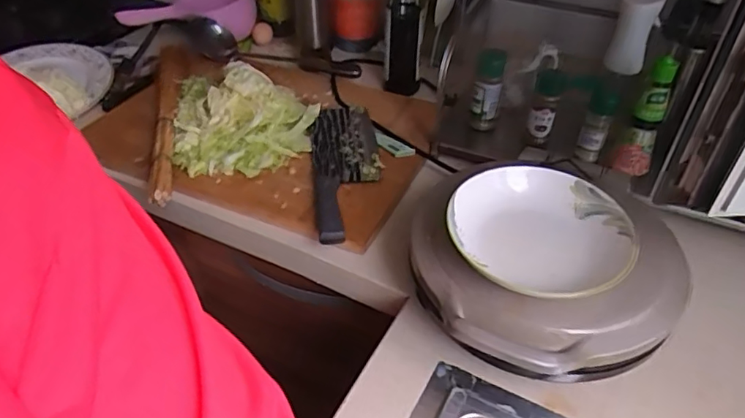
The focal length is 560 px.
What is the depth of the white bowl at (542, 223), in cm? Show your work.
Edges: (447, 230), (635, 230)
True span ≈ 18.5 cm
Apparent span = 635 − 447 = 188 px
Distance from the camera = focal length × true span ÷ apparent span = 560 × 18.5 ÷ 188 = 55.1 cm
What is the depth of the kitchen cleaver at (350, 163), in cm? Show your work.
Edges: (331, 107), (340, 243)
True span ≈ 18.9 cm
Apparent span = √((340 − 331)² + (243 − 107)²) = 136 px
Distance from the camera = focal length × true span ÷ apparent span = 560 × 18.9 ÷ 136 = 77.8 cm
